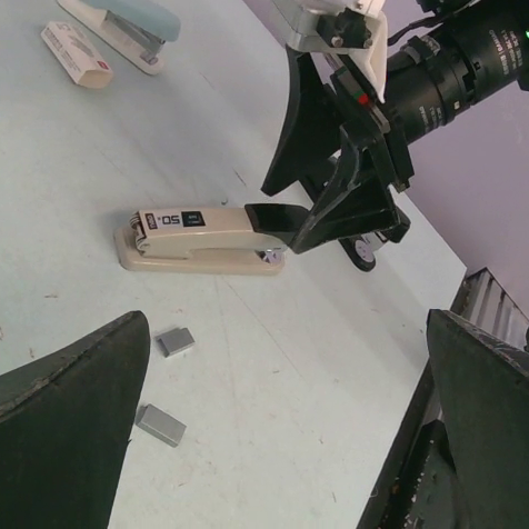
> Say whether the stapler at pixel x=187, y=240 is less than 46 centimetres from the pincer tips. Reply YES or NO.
YES
